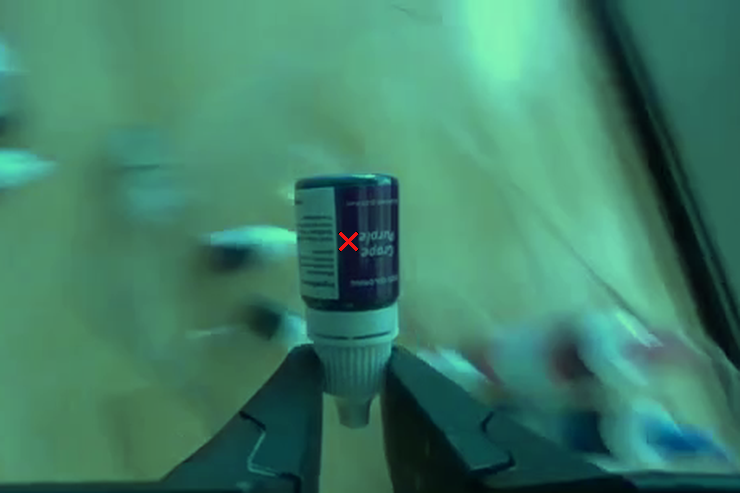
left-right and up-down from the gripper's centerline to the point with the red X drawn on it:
Left: 0.004 m / up: 0.031 m.
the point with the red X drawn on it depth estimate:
0.091 m.
